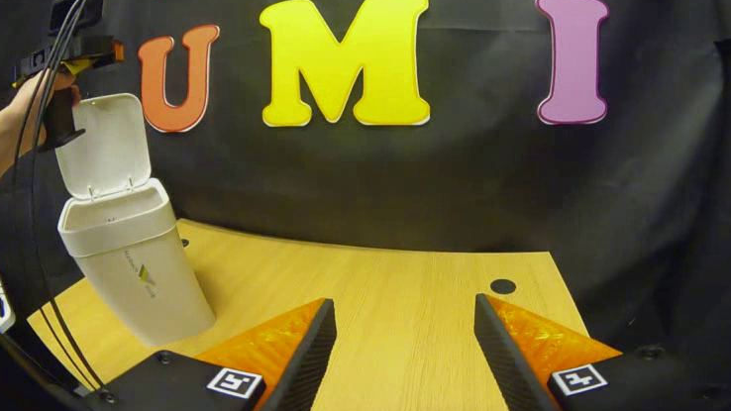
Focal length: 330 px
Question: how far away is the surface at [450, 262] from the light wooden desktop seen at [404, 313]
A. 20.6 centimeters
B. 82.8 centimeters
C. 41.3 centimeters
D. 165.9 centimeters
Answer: A.

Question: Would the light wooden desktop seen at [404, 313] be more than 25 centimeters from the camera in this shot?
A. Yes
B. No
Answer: A.

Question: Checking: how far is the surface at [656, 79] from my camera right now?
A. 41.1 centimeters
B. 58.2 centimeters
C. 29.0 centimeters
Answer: A.

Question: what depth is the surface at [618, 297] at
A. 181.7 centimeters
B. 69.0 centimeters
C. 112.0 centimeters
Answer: B.

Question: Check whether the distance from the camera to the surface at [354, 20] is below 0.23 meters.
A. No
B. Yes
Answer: A.

